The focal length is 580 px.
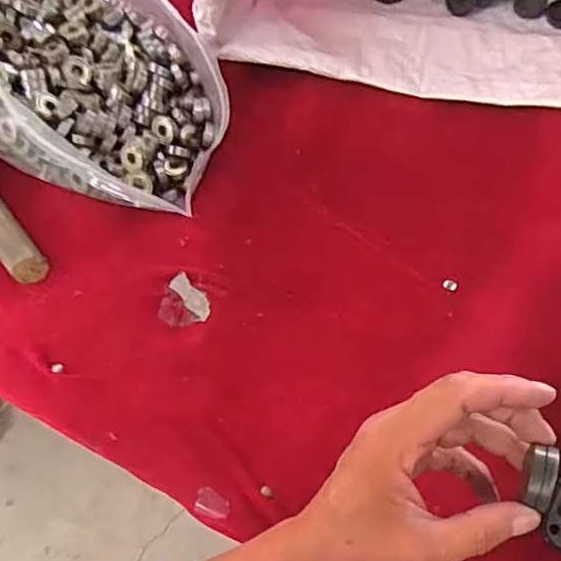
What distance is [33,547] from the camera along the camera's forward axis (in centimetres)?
116.3

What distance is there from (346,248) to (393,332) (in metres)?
0.09

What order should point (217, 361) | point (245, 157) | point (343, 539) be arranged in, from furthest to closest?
point (245, 157) > point (217, 361) > point (343, 539)

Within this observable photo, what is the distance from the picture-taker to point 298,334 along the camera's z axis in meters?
0.48

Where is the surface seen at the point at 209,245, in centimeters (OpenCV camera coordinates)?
(-5.5, -2.4, 54.4)

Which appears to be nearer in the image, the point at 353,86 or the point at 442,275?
the point at 442,275

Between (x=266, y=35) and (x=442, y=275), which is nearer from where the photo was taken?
(x=442, y=275)

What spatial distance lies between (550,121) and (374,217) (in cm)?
18.7

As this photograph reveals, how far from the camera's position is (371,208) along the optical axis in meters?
0.54

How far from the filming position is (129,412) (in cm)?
47.6

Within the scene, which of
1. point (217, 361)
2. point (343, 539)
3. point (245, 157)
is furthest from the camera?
point (245, 157)

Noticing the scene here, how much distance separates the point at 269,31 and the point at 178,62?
0.09m

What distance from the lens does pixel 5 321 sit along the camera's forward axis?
536mm

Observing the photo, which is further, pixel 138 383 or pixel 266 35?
pixel 266 35

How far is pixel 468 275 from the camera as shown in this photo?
0.49 meters

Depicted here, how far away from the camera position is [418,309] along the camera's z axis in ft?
1.58

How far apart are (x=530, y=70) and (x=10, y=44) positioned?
17.64 inches

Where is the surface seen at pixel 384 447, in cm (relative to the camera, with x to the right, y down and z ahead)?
(4.6, 7.4, 24.8)

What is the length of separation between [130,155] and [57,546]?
91.9 cm

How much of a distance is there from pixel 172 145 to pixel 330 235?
0.502 ft

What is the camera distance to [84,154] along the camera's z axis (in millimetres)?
557

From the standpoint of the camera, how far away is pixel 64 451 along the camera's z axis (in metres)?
1.25

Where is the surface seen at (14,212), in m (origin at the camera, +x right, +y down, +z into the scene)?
(-0.216, -0.047, 0.578)
